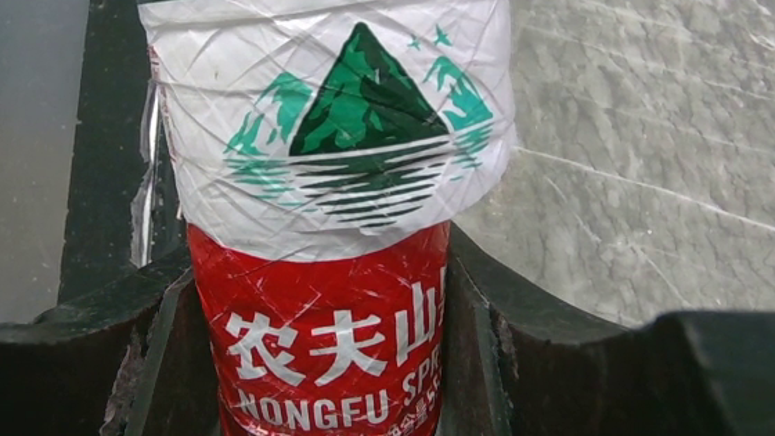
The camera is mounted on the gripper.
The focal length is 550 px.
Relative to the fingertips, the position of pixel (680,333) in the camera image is lower.
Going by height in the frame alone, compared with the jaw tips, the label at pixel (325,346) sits lower.
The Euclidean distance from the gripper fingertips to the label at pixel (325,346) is 7 cm.
